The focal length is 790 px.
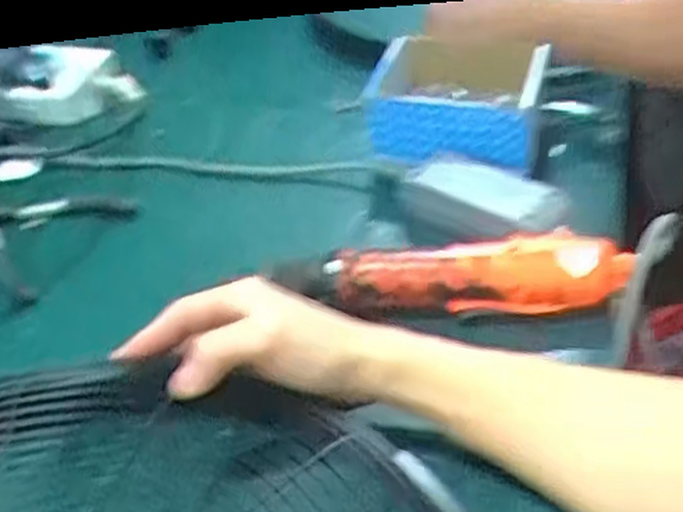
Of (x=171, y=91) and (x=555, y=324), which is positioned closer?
(x=555, y=324)

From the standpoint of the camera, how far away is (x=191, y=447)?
1.532ft

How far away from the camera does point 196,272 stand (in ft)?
2.05

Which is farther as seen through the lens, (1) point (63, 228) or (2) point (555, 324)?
(1) point (63, 228)

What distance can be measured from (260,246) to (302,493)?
24.2 cm

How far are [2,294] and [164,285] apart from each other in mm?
116

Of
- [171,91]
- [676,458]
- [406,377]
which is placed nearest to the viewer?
[676,458]

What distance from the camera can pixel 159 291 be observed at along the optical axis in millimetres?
616

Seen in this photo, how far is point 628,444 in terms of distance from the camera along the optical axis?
38.0 centimetres

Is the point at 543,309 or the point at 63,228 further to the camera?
the point at 63,228

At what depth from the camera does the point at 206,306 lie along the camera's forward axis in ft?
1.46

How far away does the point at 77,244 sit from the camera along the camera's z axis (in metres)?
0.64

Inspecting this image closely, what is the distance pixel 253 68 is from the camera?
771 mm

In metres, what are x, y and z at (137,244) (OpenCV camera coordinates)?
(-0.164, -0.010, 0.640)

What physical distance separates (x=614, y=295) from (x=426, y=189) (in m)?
0.16

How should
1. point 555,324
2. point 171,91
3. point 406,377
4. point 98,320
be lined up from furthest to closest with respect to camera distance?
point 171,91 → point 98,320 → point 555,324 → point 406,377

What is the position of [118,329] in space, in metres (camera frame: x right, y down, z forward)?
(-0.163, 0.054, 0.585)

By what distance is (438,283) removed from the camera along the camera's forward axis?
0.52 metres

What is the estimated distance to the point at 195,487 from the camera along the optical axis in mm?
452

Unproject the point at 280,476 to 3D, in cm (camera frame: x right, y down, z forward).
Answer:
(-3.5, 12.5, 45.0)

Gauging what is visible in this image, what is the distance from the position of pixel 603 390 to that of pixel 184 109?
1.874ft

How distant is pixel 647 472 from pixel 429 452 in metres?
0.12

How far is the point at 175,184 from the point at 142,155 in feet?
0.14
